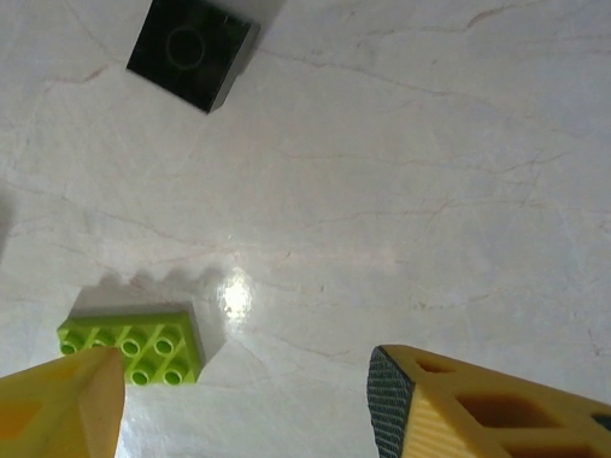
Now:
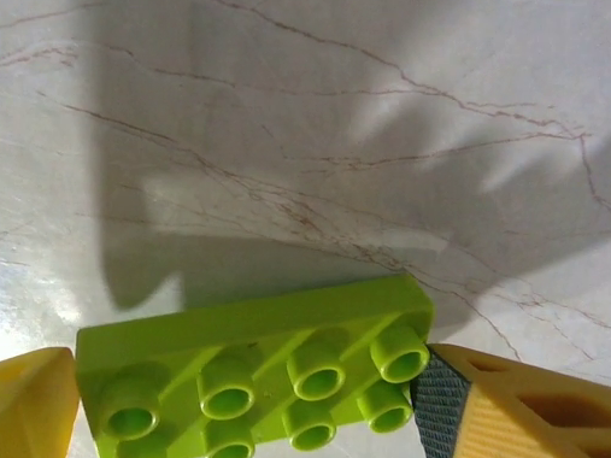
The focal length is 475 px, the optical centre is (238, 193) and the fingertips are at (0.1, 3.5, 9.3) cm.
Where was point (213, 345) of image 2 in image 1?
[96, 327]
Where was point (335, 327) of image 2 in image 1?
[138, 329]
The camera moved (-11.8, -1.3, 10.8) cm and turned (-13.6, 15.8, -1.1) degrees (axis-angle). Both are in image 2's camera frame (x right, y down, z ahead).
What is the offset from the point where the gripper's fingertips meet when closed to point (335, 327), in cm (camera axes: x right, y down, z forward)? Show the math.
Same point in image 1: (138, 329)
Lens distortion: small
Without the rotation = (138, 329) rotated by (13.6, -15.8, 1.1) degrees = (-6, 216)
Shift in x = -6 - 335 = -341 px
Pixels from centre = -6 - 238 = -244 px
Depth = (focal length * move right - pixels from centre * move ahead) / shift = (475 * (-11.8) - (-244) * 10.8) / (-341) = (-5605 - (-2635.2)) / (-341) = -2969.8 / (-341) = 8.7 cm
Right of the camera = (x - centre x) * depth / focal length = (335 - 238) * 8.7 / 475 = 1.8 cm
Down from the camera = (y - centre y) * depth / focal length = (327 - 193) * 8.7 / 475 = 2.5 cm
Offset = (right, down, depth) - fingertips = (1.8, 2.5, 8.7) - (0.1, 3.5, 9.3) = (1.7, -1.0, -0.6) cm
Is that point where the fingertips would close? maybe
